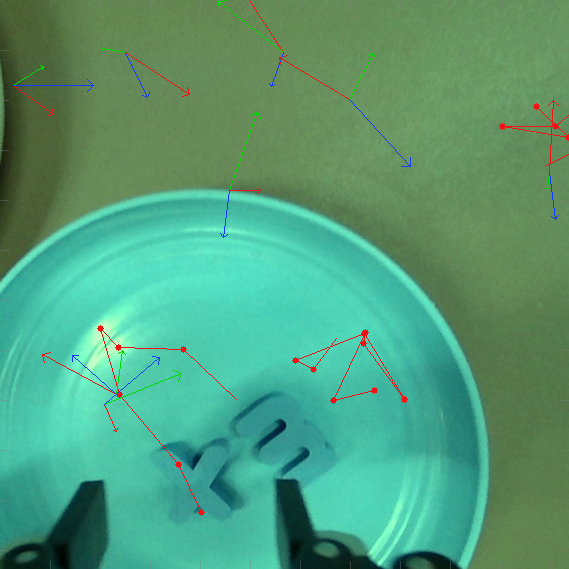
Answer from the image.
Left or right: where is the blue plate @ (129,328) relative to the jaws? left
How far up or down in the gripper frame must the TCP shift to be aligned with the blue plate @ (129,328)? up: 5.1 centimeters
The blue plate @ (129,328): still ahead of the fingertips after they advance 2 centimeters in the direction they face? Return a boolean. true
